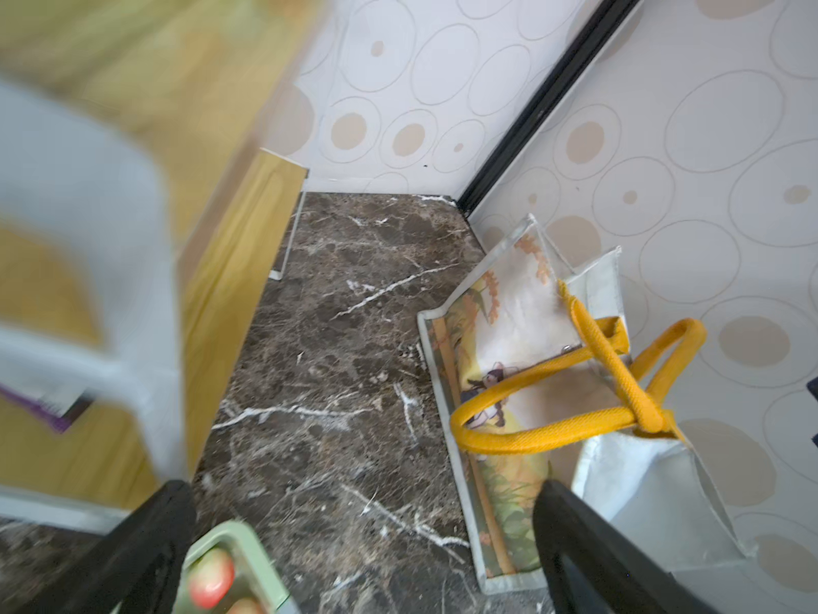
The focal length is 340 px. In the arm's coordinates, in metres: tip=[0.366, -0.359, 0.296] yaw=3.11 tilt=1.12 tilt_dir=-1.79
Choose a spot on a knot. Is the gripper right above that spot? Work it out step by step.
Knot: at (648, 420)
Going straight down, the gripper lands at: (258, 547)
Error right in the image: about 0.267 m
Error up in the image: about 0.073 m
Image right, in the arm's axes = (cos(yaw), sin(yaw)) = (cos(3.11), sin(3.11)) = (-1.000, 0.032)
Image up, in the arm's axes = (-sin(yaw), cos(yaw)) = (-0.032, -1.000)
Move = error right * image right + error up * image up = 0.267 * (-1.000, 0.032) + 0.073 * (-0.032, -1.000) = (-0.269, -0.064) m
New position = tip + move = (0.366, -0.359) + (-0.269, -0.064) = (0.097, -0.423) m
Distance to move = sqrt((-0.269)^2 + (-0.064)^2) = 0.277 m
Lined up (within 0.02 m)? 0.277 >= 0.02, so no
